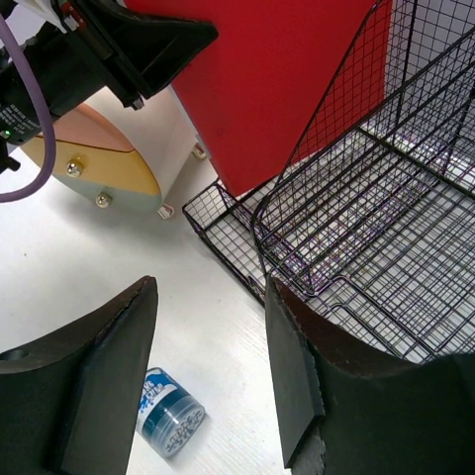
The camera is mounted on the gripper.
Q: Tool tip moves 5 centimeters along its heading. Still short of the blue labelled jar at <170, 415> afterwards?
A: No.
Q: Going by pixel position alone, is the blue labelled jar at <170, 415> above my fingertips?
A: No.
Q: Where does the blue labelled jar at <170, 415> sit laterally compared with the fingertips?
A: Left by 52 millimeters.
